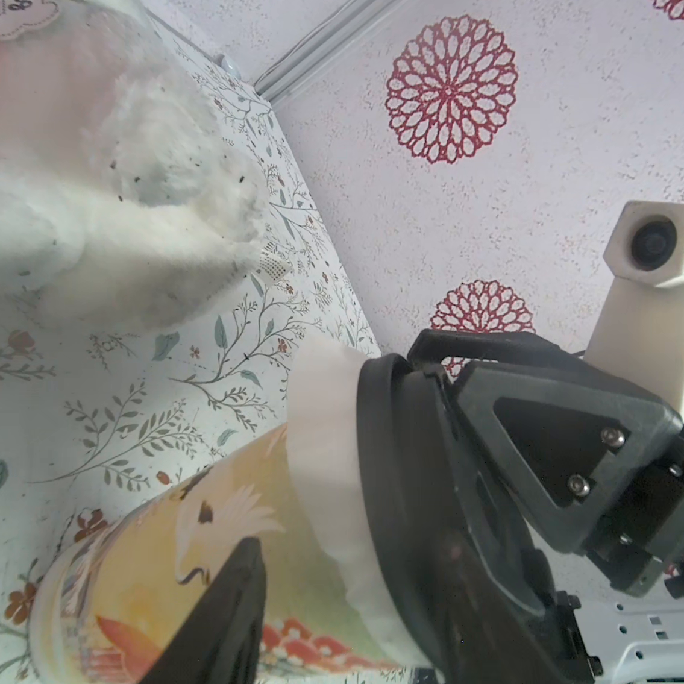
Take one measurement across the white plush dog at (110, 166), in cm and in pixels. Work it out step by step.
Real size ≈ 12.7 cm
Endpoints: (39, 306), (168, 56)
Size in the image = √((168 − 39)² + (306 − 56)²) = 281 px
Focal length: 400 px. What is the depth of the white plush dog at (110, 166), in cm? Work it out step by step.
Depth = focal length × real size / size in the image = 400 × 12.7 / 281 = 18.1 cm
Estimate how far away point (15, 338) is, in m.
0.191
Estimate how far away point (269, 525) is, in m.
0.104
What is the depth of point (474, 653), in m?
0.068
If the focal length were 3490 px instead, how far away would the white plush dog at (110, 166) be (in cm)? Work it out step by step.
Depth = focal length × real size / size in the image = 3490 × 12.7 / 281 = 157.7 cm
